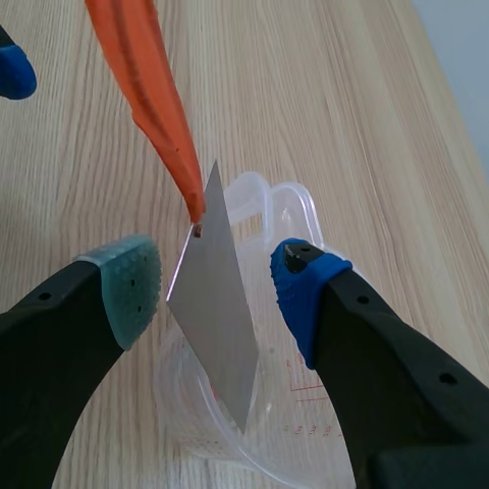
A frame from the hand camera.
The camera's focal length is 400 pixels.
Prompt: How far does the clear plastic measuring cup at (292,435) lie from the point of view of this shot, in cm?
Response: 22.4

